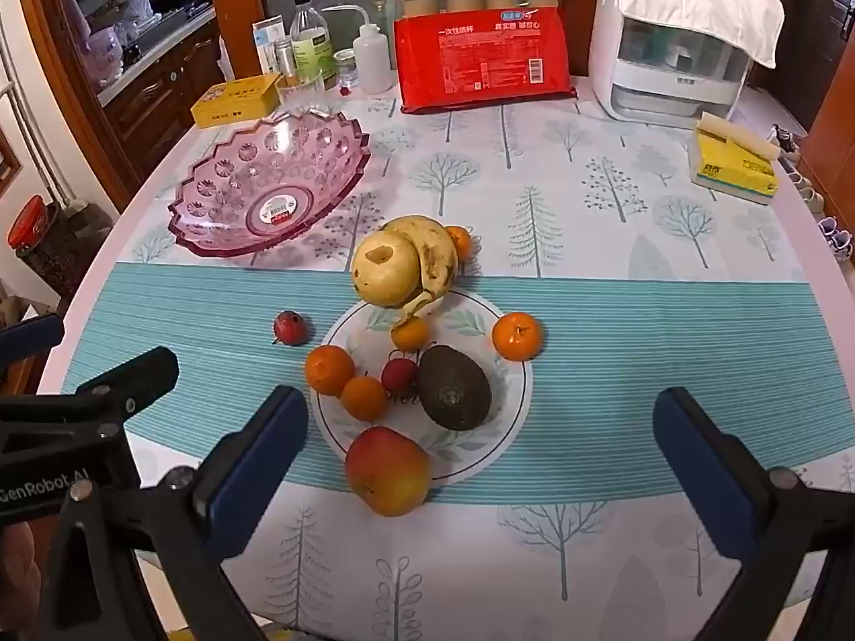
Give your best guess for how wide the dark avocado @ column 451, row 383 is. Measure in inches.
Around 2.5 in, I'd say.
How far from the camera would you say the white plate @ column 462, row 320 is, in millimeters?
It's about 400 mm away.
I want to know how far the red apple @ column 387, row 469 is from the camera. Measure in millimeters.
254 mm.
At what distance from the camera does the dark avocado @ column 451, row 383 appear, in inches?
Roughly 12.2 in.
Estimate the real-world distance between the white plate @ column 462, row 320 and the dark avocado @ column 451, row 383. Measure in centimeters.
The distance is about 9.8 cm.
